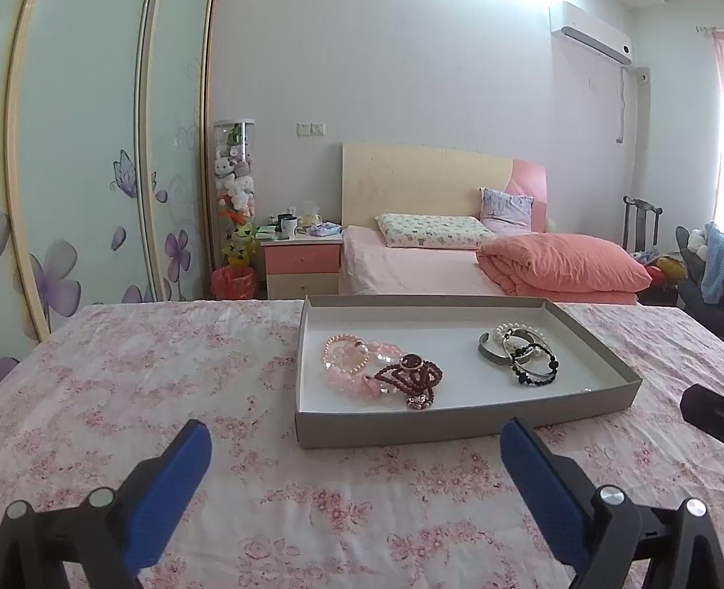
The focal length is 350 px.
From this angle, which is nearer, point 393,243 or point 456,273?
point 456,273

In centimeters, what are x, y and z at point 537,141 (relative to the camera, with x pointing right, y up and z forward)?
(130.5, 116.4, 222.4)

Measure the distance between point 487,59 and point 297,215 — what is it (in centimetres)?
176.3

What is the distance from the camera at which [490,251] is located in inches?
61.23

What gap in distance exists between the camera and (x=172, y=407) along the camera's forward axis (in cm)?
26.1

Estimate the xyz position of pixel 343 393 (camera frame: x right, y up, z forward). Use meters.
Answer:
(-0.016, -0.085, 0.295)

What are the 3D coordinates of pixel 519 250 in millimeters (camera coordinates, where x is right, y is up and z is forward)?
(621, 181, 1291)

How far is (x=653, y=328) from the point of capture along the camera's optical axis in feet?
1.480

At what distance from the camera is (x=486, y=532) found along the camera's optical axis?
169 mm

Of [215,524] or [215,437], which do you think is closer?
[215,524]

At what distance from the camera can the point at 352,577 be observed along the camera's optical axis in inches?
5.63

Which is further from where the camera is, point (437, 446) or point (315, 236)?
point (315, 236)

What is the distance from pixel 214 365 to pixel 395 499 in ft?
0.735

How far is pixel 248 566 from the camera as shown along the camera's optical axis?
0.142 meters

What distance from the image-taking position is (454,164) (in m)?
2.175

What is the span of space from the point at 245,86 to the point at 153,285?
1.396 meters

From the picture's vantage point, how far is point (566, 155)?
2.277 m

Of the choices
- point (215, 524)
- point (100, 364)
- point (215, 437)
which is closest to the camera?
point (215, 524)

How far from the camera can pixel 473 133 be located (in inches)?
85.37

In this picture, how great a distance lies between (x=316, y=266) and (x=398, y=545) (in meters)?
1.899

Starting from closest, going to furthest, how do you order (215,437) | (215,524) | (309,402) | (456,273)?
(215,524) → (215,437) → (309,402) → (456,273)

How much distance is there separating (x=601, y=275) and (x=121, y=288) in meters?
1.877

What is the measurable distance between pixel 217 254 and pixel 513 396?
226.5 cm
